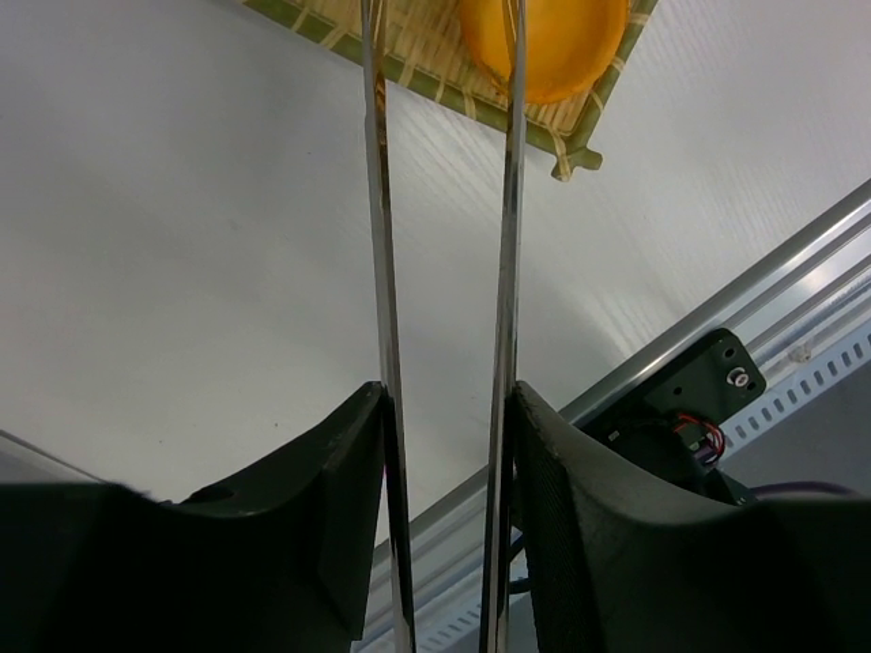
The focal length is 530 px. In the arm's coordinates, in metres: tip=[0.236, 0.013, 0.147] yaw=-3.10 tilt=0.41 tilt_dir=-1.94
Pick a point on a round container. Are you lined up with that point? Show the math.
Round container: at (573, 34)
Going straight down, the gripper lands at: (402, 237)
Gap right in the image ≈ 0.070 m
Gap up in the image ≈ 0.089 m
Image right, in the arm's axes = (cos(yaw), sin(yaw)) = (cos(-3.10), sin(-3.10)) = (-0.999, -0.042)
Image up, in the arm's axes = (-sin(yaw), cos(yaw)) = (0.042, -0.999)
Move = gap right × image right + gap up × image up = 0.070 × (-0.999, -0.042) + 0.089 × (0.042, -0.999) = (-0.066, -0.092) m
New position = tip + move = (0.236, 0.013) + (-0.066, -0.092) = (0.170, -0.079) m
Length of the move = √((-0.066)² + (-0.092)²) = 0.113 m
Lined up (within 0.02 m)? 0.113 ≥ 0.02, so no
